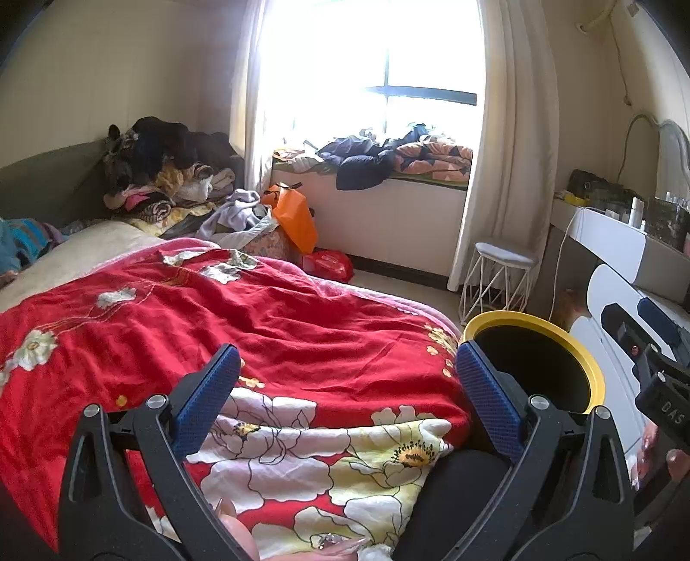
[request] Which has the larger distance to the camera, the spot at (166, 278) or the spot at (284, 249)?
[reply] spot at (284, 249)
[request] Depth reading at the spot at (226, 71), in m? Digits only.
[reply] 1.74
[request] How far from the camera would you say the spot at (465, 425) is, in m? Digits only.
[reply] 0.26
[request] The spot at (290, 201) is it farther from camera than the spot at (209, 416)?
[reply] yes
